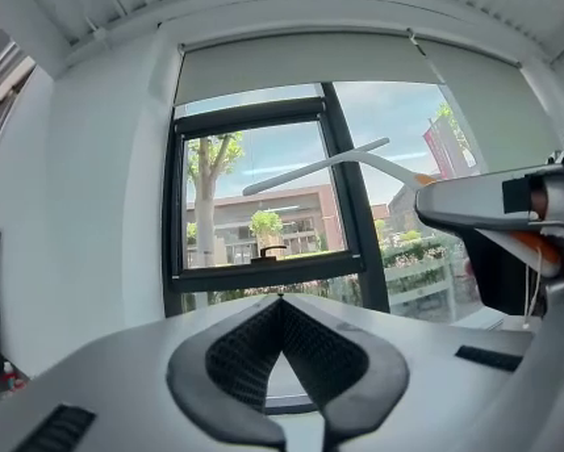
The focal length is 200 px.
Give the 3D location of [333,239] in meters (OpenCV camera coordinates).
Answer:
(0.246, 0.069, 0.946)

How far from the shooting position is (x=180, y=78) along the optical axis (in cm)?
96.1

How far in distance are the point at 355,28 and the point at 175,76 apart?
1309mm

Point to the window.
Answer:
[251,206]

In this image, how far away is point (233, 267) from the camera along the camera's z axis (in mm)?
890

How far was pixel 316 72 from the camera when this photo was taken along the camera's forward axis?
3.029ft

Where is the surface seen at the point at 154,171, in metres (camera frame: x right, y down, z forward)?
(-0.599, -0.243, 0.807)

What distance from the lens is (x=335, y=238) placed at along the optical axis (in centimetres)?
94.5

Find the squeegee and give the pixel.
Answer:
(320, 166)

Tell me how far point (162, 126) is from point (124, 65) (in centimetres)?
55.9

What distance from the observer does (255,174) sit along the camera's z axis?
1.004 meters

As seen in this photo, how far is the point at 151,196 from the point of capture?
790mm

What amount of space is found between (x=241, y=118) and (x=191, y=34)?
843 mm

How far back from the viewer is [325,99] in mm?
939

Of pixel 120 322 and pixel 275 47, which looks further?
pixel 275 47

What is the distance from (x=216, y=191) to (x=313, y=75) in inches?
33.56

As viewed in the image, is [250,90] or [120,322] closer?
[120,322]

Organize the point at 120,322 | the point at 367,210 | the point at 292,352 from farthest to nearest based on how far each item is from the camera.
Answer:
1. the point at 367,210
2. the point at 120,322
3. the point at 292,352

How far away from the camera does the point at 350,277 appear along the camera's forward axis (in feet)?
2.955
